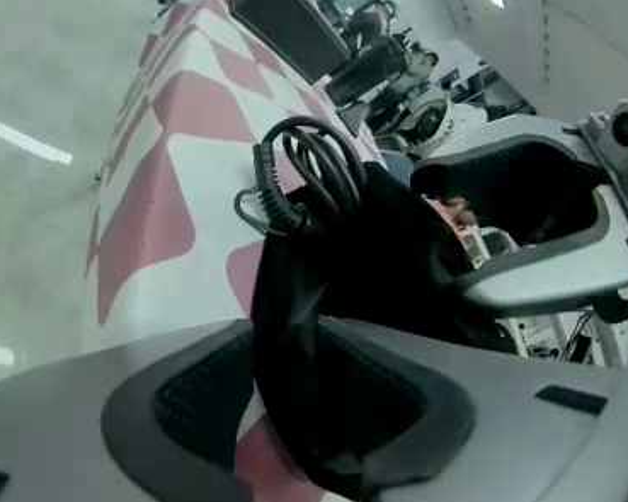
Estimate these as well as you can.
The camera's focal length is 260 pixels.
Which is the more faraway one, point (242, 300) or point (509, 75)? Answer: point (509, 75)
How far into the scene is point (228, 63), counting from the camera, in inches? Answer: 8.0 inches
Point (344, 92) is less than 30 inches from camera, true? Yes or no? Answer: yes
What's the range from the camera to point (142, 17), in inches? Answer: 41.4 inches
